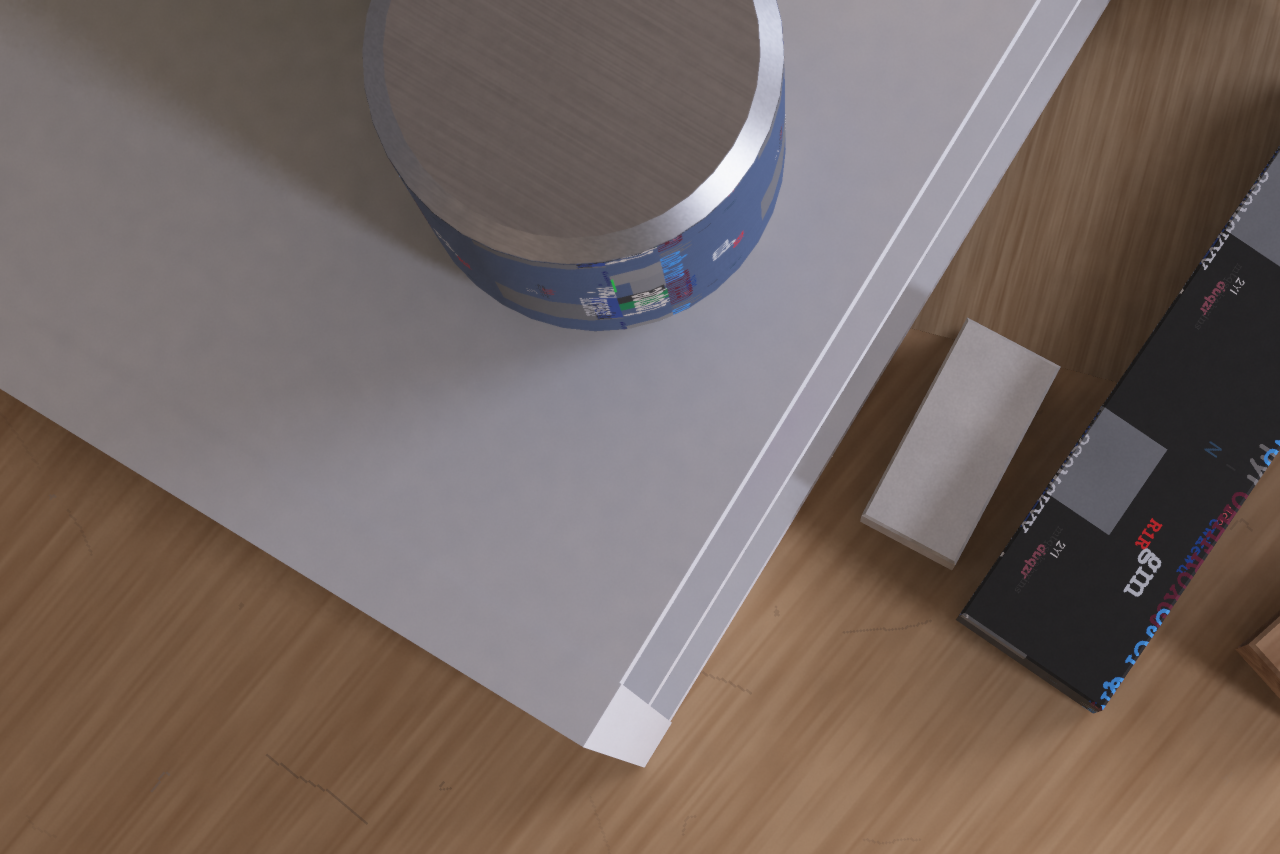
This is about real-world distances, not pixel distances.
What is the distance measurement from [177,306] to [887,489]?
1.136ft

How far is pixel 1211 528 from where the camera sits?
1.130 metres

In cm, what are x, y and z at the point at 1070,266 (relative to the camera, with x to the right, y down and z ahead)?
(12.1, -4.5, 117.5)

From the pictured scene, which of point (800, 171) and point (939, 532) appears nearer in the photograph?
point (800, 171)

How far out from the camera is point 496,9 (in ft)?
2.404

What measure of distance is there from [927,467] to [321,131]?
341 millimetres

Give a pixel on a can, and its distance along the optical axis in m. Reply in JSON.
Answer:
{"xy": [585, 144], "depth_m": 0.730}

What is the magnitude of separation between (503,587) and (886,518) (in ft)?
1.067

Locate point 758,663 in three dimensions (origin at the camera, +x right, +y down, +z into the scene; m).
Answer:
(0.033, 0.066, 1.168)

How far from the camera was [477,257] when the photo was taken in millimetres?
762

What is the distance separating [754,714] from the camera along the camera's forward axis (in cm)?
116.7

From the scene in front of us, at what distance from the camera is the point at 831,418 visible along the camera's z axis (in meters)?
1.159

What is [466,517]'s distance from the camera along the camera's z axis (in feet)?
2.740

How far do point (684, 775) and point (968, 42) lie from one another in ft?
1.225

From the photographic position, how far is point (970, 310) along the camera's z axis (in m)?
1.175

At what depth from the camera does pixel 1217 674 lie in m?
1.163

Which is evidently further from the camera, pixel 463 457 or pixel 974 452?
pixel 974 452

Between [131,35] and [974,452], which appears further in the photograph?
[974,452]
